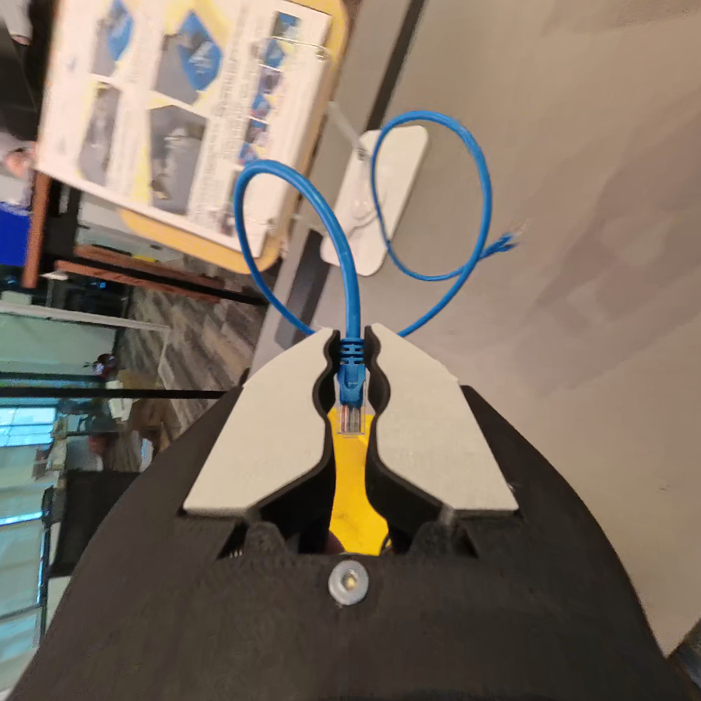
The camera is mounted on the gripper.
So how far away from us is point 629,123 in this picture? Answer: 300 millimeters
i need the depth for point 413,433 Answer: 78 millimeters
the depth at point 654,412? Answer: 263 millimeters
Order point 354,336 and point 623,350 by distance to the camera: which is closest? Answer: point 354,336
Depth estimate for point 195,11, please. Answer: 394 millimeters
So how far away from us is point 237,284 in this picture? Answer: 2663 millimeters
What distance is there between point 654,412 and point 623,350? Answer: 55 millimeters
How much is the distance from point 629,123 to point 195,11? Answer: 487 millimeters
